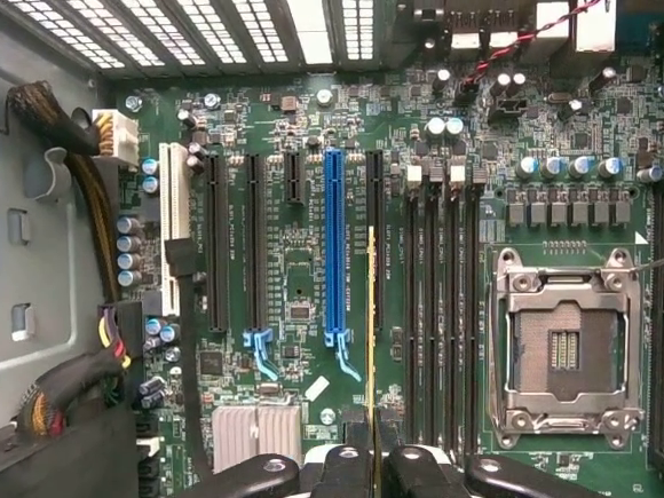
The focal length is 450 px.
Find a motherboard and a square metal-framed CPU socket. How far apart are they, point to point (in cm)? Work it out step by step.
Motherboard: pixel (420, 257), depth ≈ 23.0 cm
Square metal-framed CPU socket: pixel (564, 327), depth ≈ 22.7 cm
Gap in the image plane ≈ 8.1 cm
Depth gap = 23.0 - 22.7 = 0.3 cm
Distance = √(gap in the image plane² + depth gap²) = √(8.1² + 0.3²) = 8.1 cm
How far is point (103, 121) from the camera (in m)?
0.21
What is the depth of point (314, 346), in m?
0.24
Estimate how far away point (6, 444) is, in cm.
16.3
